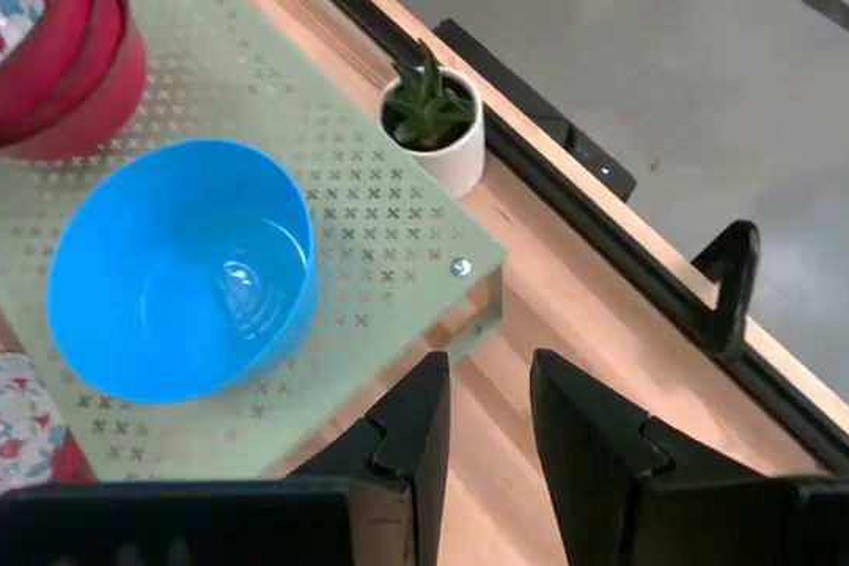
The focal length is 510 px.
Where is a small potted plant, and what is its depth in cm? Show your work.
Pixel: (431, 102)
Edges: (398, 77), (484, 160)
Size in the image = √((484 - 398)² + (160 - 77)²) = 120 px
Actual size ≈ 8.5 cm
Distance from the camera = focal length · actual size / size in the image = 510 · 8.5 / 120 = 36.1 cm
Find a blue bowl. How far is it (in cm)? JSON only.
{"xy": [183, 291], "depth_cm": 25.9}
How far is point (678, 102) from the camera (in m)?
1.350
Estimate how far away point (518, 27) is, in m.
1.467
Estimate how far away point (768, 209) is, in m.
1.241
